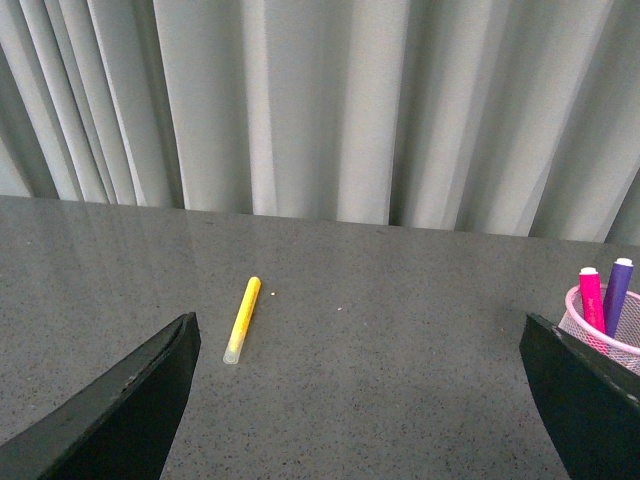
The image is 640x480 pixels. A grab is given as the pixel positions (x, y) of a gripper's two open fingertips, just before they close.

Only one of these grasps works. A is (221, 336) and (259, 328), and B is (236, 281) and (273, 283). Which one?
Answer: A

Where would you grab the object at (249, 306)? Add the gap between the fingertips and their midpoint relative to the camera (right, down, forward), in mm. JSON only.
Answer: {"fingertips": [[231, 315], [261, 318]], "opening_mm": 35, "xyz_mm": [-84, 81, 459]}

